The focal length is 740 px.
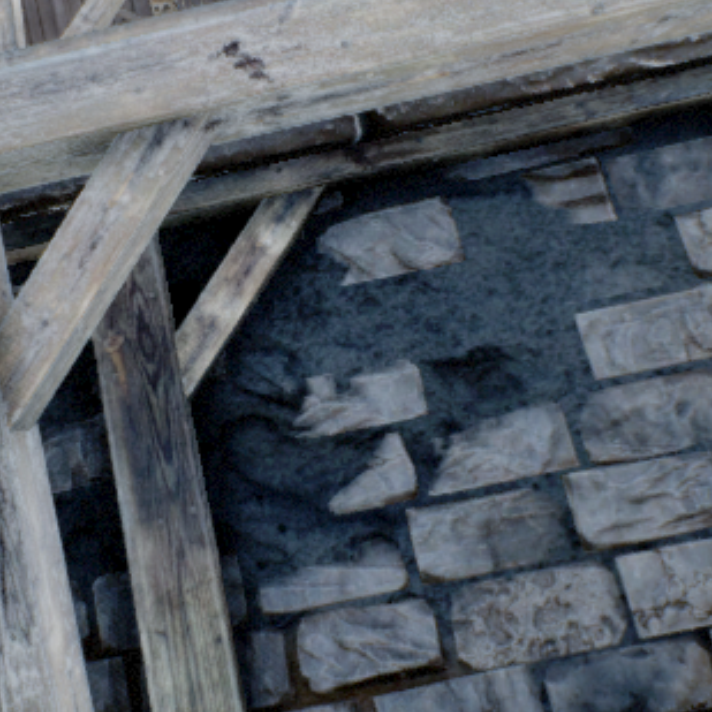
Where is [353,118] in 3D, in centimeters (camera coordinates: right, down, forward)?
(-2, -76, 240)

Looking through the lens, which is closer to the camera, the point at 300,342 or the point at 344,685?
the point at 344,685

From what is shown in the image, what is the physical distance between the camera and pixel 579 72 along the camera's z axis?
2.49 m

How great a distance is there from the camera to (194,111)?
1.63 metres

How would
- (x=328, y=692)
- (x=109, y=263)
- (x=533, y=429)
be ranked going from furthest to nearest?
(x=533, y=429) > (x=328, y=692) > (x=109, y=263)

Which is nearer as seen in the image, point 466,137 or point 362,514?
point 362,514

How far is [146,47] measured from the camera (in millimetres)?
1610

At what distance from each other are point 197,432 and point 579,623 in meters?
1.29

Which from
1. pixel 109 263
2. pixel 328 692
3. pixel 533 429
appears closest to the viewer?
pixel 109 263

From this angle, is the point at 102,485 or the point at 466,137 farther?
the point at 466,137

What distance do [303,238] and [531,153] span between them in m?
0.83

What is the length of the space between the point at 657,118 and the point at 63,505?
237 cm

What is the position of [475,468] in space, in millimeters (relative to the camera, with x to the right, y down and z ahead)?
(354, 353, 2398)

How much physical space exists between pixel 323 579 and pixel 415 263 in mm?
1070

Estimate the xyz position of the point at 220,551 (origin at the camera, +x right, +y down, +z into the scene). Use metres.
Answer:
(-0.44, 0.62, 2.28)

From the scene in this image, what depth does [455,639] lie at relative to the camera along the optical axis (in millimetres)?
2279

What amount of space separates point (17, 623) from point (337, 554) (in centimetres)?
104

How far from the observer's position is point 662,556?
2382 mm

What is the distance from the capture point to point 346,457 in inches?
93.5

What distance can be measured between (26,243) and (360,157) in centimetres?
116

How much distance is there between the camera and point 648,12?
5.86ft

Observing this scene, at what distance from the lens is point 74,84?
1.59 m

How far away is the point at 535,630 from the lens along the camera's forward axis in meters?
2.30
